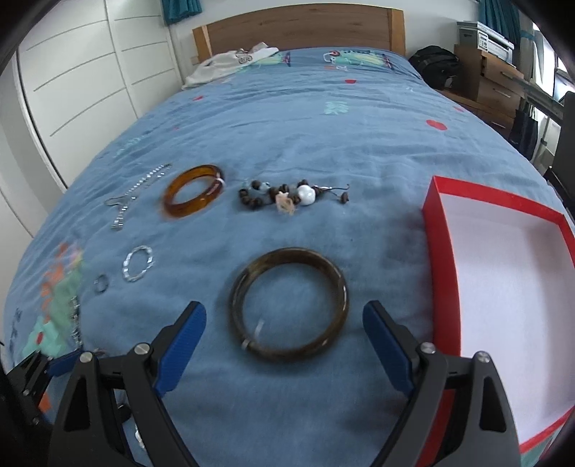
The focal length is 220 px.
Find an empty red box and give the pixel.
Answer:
(503,283)

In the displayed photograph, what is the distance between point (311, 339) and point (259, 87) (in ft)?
2.330

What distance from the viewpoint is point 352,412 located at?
0.087 meters

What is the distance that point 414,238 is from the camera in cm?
14.7

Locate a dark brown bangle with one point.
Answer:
(289,304)

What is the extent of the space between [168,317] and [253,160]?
7.49 inches

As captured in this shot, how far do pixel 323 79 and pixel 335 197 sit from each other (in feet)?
2.080

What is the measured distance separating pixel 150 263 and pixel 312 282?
0.480ft

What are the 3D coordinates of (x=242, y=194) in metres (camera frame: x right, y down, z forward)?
(-0.038, -0.044, 0.196)

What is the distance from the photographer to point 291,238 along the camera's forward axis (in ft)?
0.534

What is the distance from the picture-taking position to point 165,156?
312mm

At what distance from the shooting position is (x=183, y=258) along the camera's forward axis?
171 mm

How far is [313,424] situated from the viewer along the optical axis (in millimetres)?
87

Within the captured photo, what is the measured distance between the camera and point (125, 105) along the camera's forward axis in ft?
2.998

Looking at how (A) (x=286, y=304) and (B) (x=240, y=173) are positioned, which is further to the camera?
(B) (x=240, y=173)

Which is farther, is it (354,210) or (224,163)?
(224,163)

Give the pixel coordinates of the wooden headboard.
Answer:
(298, 25)

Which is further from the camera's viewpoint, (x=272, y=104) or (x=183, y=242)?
(x=272, y=104)

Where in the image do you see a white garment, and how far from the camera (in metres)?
[230, 60], 0.937 metres

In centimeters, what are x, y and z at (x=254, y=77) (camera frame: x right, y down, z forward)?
(-12.7, -71.0, 74.8)

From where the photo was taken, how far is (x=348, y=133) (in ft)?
0.890
